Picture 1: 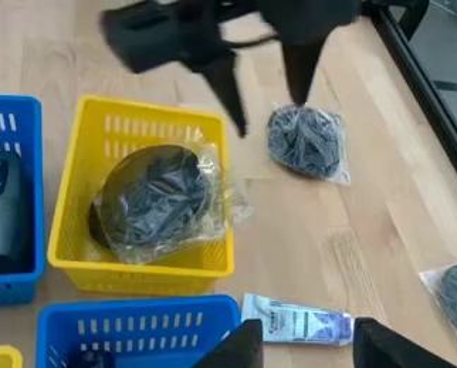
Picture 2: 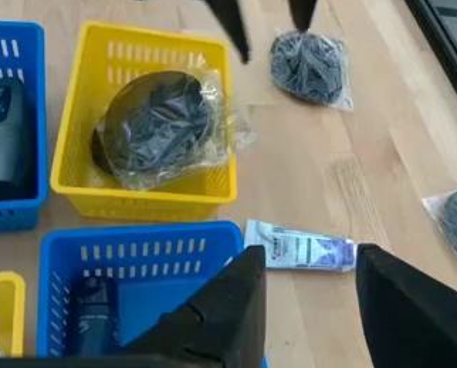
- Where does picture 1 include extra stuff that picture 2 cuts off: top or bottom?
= top
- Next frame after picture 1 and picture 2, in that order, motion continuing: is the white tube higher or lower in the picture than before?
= higher
